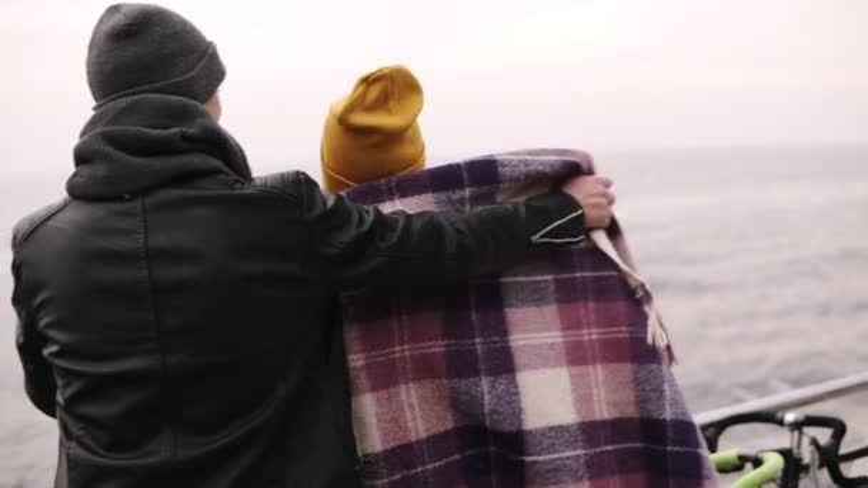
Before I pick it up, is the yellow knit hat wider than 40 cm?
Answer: Nope.
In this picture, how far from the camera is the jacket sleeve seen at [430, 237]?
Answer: 225 cm, roughly.
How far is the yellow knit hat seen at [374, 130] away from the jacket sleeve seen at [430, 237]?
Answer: roughly 26 cm
